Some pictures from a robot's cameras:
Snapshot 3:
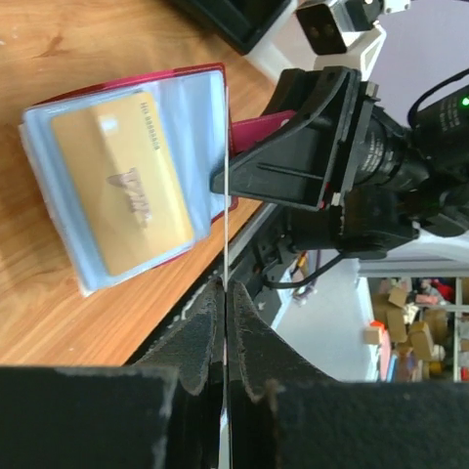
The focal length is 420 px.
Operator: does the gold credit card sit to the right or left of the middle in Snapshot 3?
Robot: left
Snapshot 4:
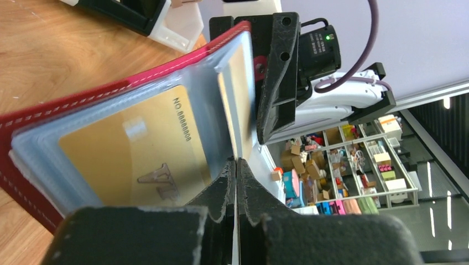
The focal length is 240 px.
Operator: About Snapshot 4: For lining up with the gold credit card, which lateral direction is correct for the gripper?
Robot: left
